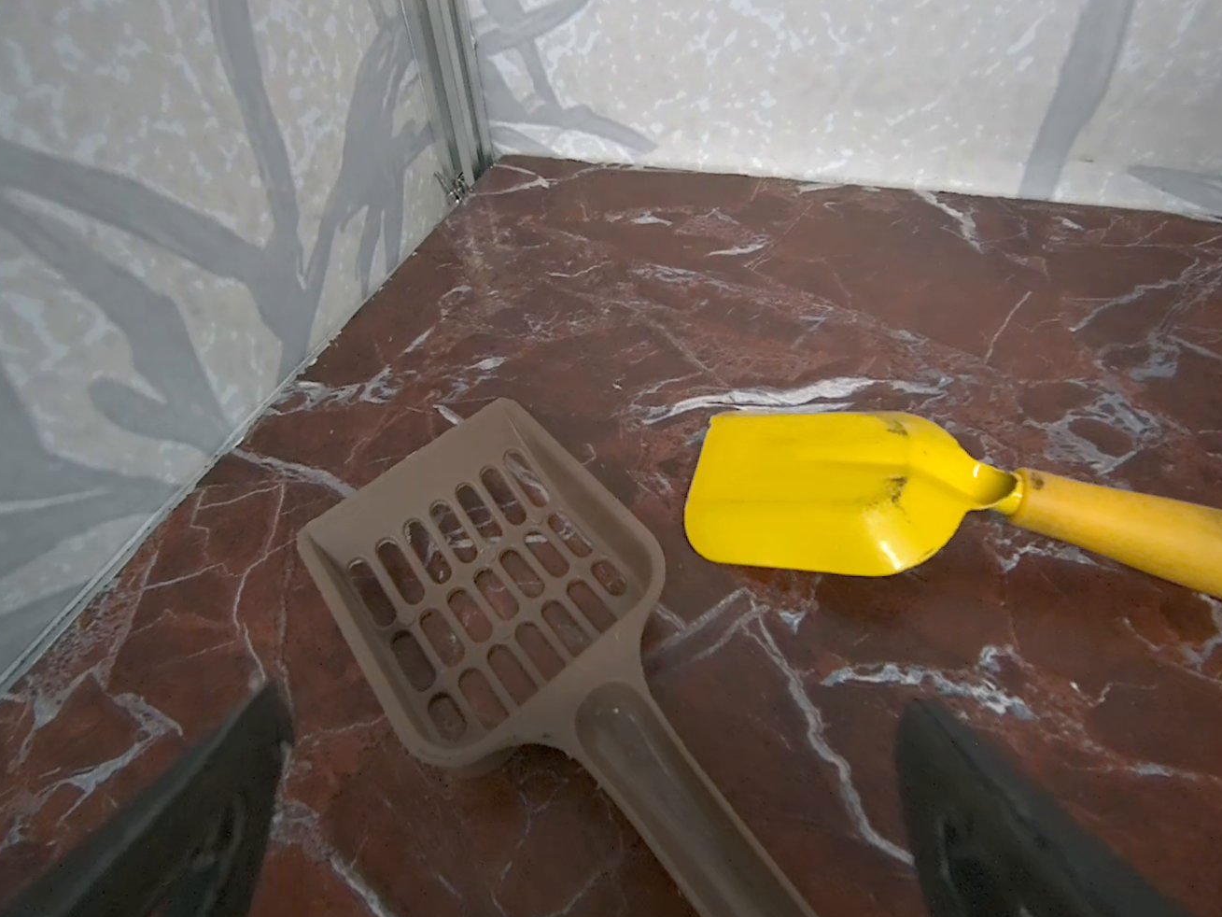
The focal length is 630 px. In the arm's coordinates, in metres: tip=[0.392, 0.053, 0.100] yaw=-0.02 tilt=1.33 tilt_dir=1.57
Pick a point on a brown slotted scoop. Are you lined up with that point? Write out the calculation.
Brown slotted scoop: pixel (489, 586)
Spot straight below the gripper: (614, 906)
Error right in the picture: about -0.039 m
Error up in the picture: about 0.083 m
Picture right, in the arm's axes = (cos(yaw), sin(yaw)) = (cos(-0.02), sin(-0.02)) = (1.000, -0.020)
Picture up, in the arm's axes = (-sin(yaw), cos(yaw)) = (0.020, 1.000)
Move = error right * picture right + error up * picture up = -0.039 * (1.000, -0.020) + 0.083 * (0.020, 1.000) = (-0.037, 0.084) m
Target = tip + move = (0.392, 0.053) + (-0.037, 0.084) = (0.355, 0.137) m
Distance to move = sqrt((-0.037)^2 + 0.084^2) = 0.092 m
Lined up (within 0.02 m)? 0.092 >= 0.02, so no
